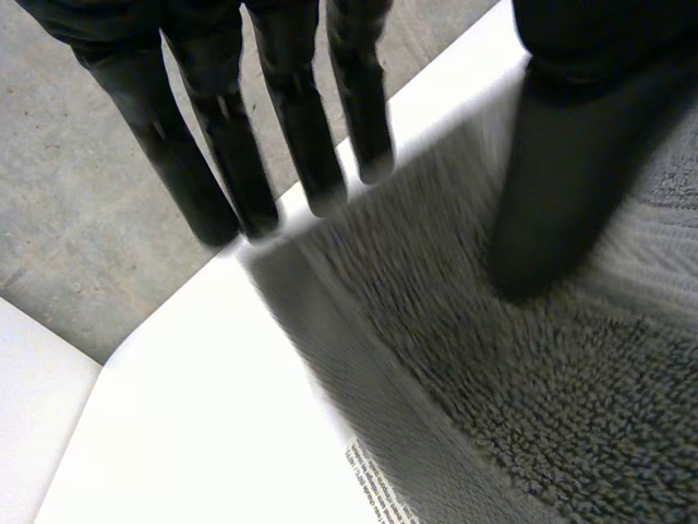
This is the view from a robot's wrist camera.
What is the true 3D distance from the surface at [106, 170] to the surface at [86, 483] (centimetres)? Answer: 33
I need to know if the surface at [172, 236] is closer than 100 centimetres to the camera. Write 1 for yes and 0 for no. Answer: 1
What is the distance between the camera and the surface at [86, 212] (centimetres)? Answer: 49
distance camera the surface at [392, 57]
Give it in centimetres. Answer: 54
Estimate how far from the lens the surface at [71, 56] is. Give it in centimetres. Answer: 44
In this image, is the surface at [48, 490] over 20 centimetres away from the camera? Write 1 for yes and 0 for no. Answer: 1
